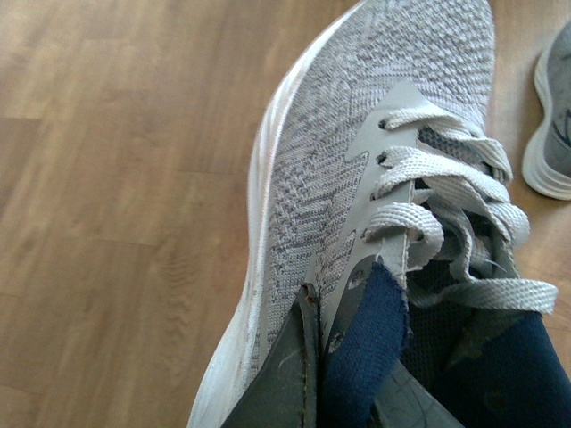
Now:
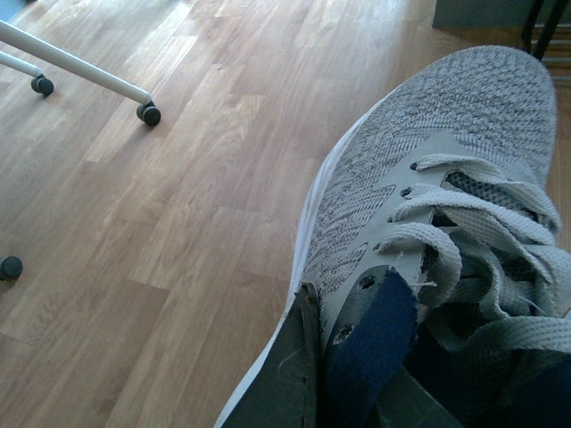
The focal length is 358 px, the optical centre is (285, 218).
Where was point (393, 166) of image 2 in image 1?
moved
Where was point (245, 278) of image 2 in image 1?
[161, 249]
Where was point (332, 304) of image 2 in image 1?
on the gripper
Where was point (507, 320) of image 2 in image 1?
on the gripper
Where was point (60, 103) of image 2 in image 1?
out of view
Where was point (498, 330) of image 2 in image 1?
on the gripper
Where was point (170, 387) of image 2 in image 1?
[87, 382]
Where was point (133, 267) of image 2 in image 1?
[30, 246]
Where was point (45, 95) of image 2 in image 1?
out of view
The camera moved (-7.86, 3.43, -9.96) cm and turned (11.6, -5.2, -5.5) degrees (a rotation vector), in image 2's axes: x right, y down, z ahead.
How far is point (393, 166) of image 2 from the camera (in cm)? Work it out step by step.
Match in image 1: it moved, so can't triangulate
Depth by eye ≈ 12.4 cm
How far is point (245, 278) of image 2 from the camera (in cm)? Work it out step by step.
Match in image 1: (161, 249)
Lens distortion: small
Without the rotation = (161, 249) rotated by (-11.6, 5.2, 5.5) degrees = (187, 312)
Shift in x = 187 - 245 = -58 px
Pixels from centre = 187 - 285 = -98 px
Depth = (focal length · move right - pixels from centre · move ahead) / shift = (358 · (-7.86) - (-98) · (-9.96)) / (-58) = (-2813.88 - 976.08) / (-58) = -3789.96 / (-58) = 65.3 cm
